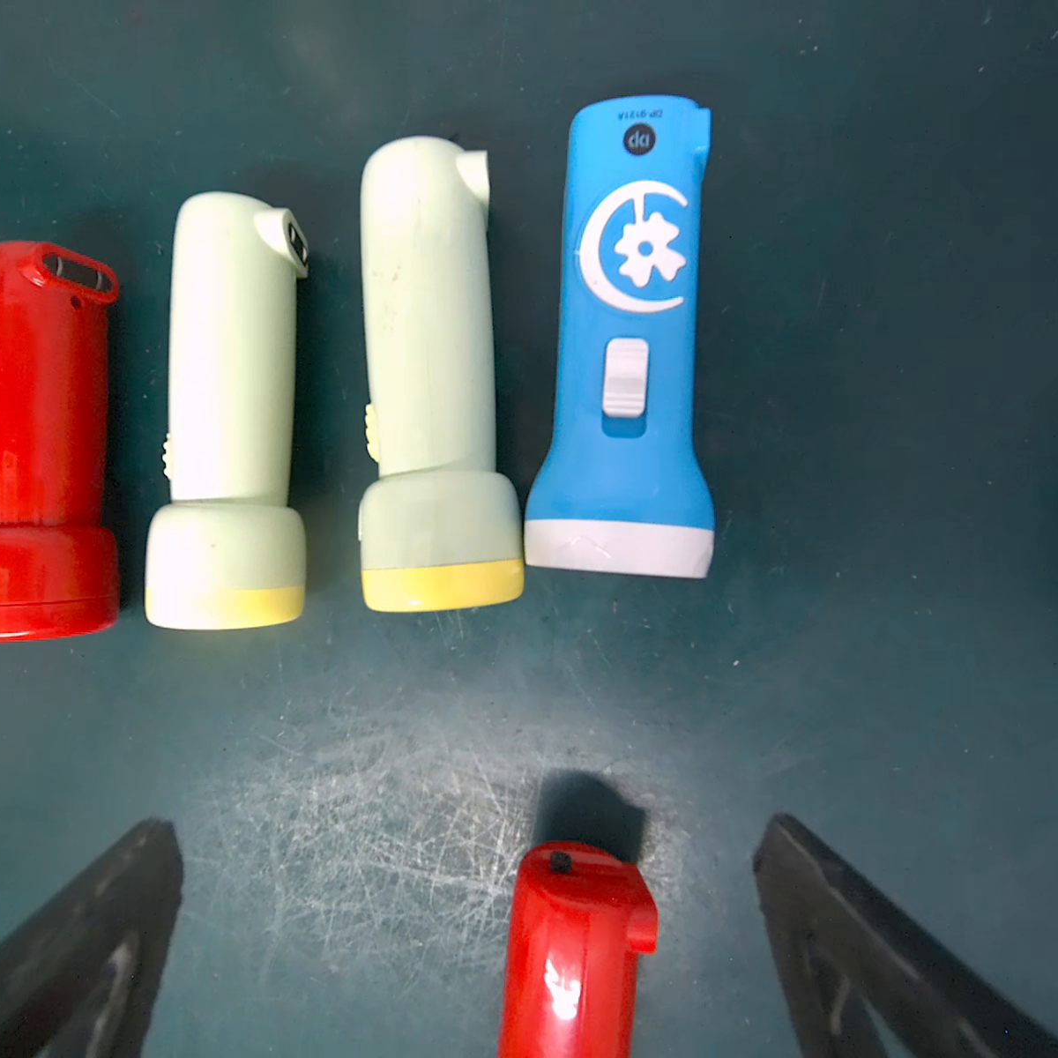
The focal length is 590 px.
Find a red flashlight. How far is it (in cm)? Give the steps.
Position in the image: (577, 954)
Endpoints: (507, 947), (638, 959)
Span in the image = sqrt((638 - 507)^2 + (959 - 947)^2) = 132 px
Physical span ≈ 3.4 cm
Depth = focal length * physical span / span in the image = 590 * 3.4 / 132 = 15.2 cm
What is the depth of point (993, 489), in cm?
16.2
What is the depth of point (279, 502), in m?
0.18
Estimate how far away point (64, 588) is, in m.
0.19
